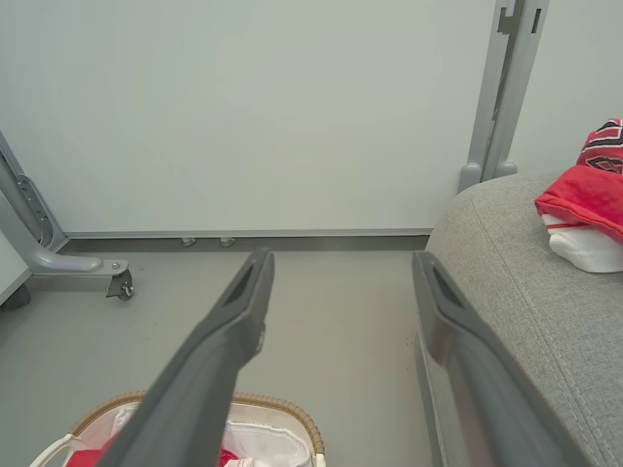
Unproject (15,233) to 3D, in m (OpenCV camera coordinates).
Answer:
(-0.634, 0.001, 0.762)

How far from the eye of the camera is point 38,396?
2.064 feet

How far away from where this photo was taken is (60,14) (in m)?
0.639

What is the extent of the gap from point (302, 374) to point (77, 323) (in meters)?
0.532

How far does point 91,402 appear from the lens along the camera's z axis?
23.97 inches

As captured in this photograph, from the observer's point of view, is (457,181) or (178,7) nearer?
(178,7)

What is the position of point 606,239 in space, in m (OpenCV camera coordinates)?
(0.228, 0.004, 0.251)

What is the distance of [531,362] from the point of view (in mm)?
239

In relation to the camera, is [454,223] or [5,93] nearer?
[454,223]

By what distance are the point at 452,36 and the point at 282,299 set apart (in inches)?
23.56

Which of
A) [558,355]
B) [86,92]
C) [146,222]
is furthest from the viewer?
[146,222]

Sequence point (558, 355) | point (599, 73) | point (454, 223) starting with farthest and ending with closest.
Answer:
1. point (599, 73)
2. point (454, 223)
3. point (558, 355)

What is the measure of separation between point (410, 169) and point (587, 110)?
0.338 metres

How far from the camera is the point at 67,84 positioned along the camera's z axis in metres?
0.711

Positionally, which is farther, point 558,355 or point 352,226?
point 352,226

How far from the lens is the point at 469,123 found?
0.666 meters

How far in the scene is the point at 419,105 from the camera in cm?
66.0

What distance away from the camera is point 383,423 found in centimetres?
52.4

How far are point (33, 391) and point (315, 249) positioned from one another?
0.657 m

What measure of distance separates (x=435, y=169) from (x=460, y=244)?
0.383m

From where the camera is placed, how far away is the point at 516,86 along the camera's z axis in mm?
619

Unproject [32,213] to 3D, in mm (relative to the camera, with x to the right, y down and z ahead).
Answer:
(-680, -48, 870)

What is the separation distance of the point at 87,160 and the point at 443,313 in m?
0.916
